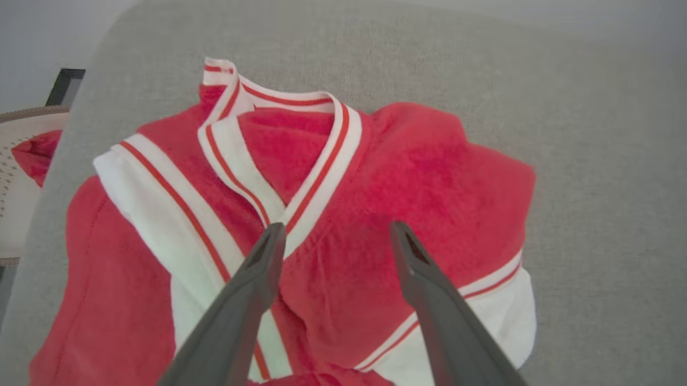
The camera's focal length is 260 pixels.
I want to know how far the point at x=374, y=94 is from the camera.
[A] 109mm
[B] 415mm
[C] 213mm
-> C
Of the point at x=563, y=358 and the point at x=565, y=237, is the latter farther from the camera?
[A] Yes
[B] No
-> A
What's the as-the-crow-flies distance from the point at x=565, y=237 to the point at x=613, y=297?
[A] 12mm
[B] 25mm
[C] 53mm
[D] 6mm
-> C
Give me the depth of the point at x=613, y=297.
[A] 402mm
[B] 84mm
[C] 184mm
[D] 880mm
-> C
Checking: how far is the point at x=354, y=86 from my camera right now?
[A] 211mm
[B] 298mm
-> A
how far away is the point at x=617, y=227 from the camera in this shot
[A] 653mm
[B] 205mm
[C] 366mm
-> B
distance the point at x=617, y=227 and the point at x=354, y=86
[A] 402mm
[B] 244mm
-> B
